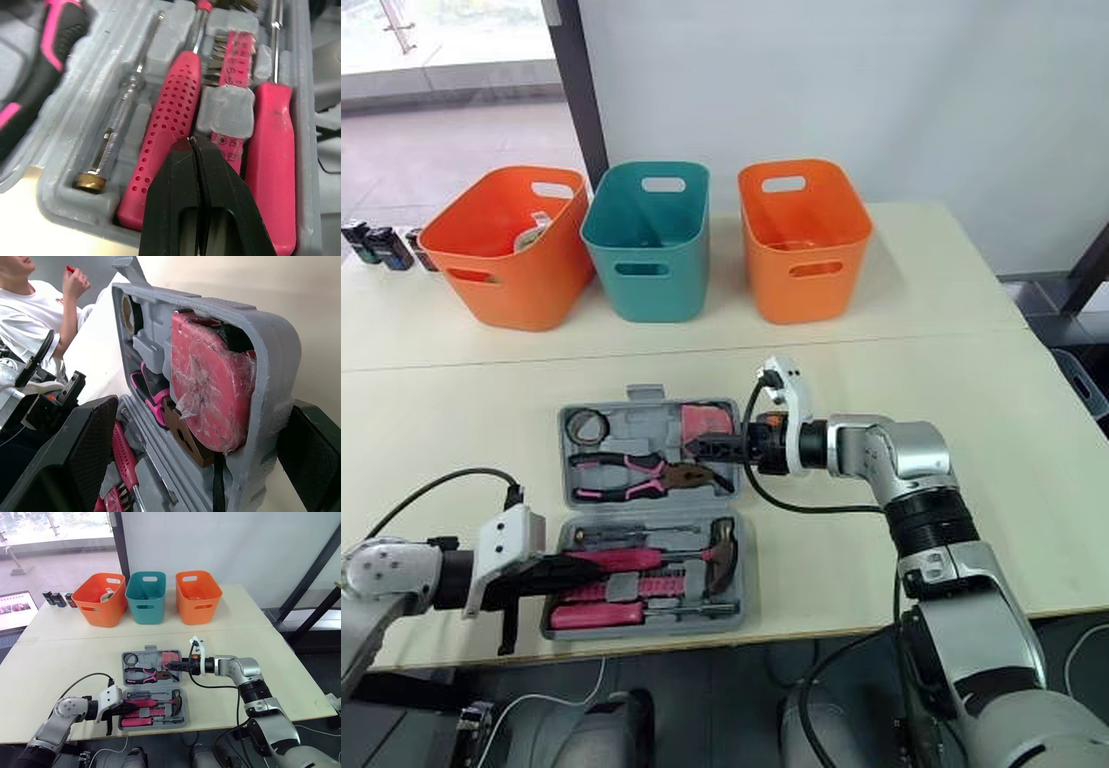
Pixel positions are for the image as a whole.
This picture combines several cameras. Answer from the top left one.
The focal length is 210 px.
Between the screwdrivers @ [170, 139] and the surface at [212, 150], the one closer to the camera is the surface at [212, 150].
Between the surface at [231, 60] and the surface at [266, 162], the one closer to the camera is the surface at [266, 162].
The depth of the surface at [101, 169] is 9.7 centimetres.
